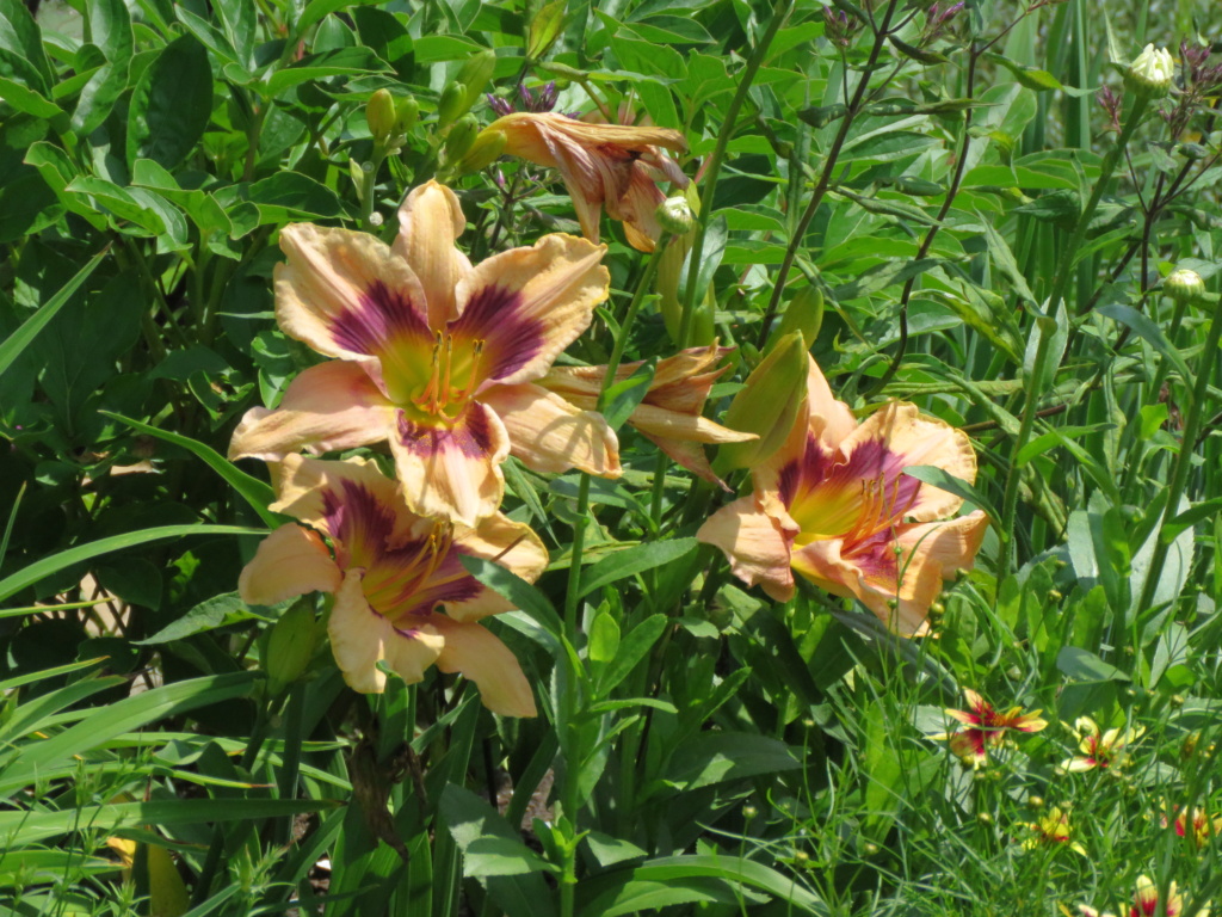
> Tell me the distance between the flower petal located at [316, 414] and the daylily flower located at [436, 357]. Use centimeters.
6.1
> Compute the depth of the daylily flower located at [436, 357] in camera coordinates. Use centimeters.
78.2
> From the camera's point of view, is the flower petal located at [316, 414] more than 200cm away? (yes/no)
No
